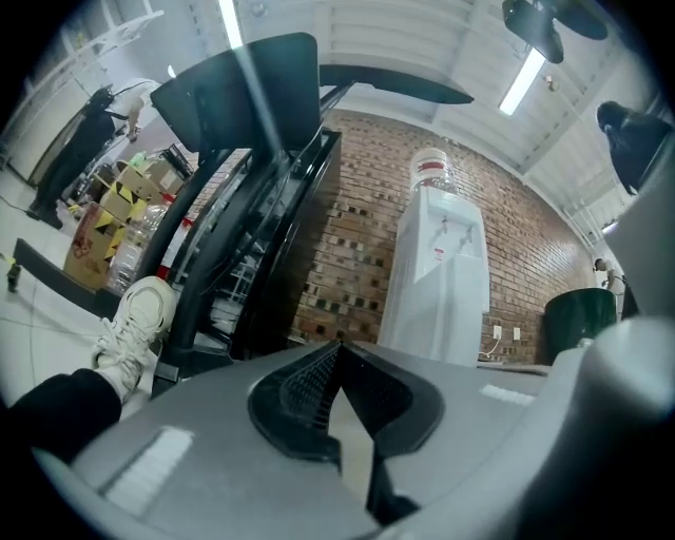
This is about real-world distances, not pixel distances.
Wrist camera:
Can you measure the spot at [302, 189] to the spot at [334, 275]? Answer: My estimate is 468mm.
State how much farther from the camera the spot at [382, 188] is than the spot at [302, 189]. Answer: The spot at [382, 188] is 533mm farther back.
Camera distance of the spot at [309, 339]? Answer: 727mm, roughly.
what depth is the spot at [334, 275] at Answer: That's 824mm.
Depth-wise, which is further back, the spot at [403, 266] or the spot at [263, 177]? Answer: It's the spot at [403, 266].
